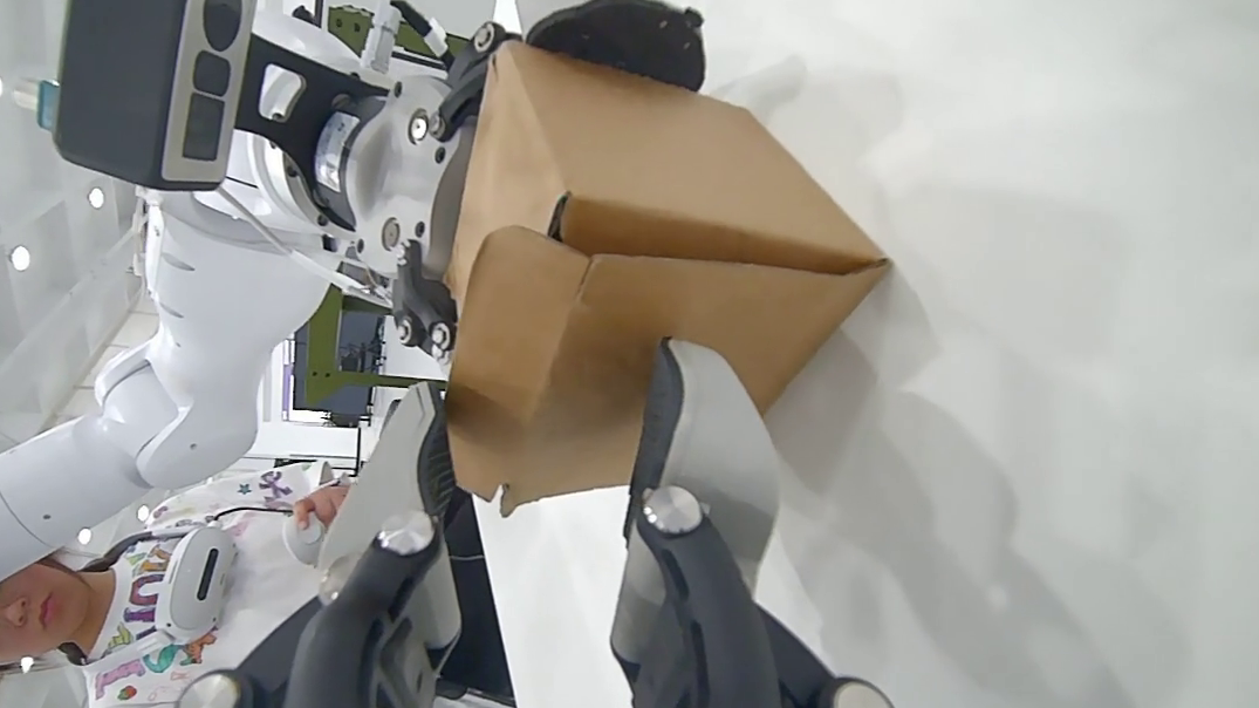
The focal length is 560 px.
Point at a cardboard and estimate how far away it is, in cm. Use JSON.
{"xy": [630, 215], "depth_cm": 10.8}
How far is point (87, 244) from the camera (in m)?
5.407
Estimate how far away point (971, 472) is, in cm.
11.1
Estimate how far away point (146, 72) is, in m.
0.126
